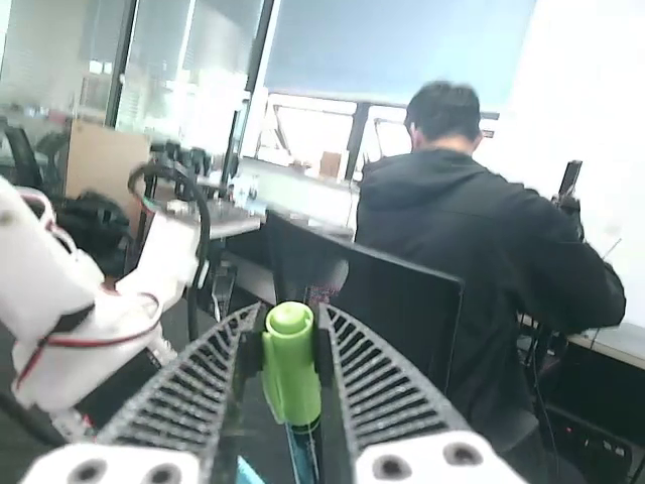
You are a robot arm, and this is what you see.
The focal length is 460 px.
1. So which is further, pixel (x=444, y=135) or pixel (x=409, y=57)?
pixel (x=409, y=57)
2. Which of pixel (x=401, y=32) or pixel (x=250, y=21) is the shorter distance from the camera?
pixel (x=401, y=32)
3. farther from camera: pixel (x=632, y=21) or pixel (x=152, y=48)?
pixel (x=152, y=48)
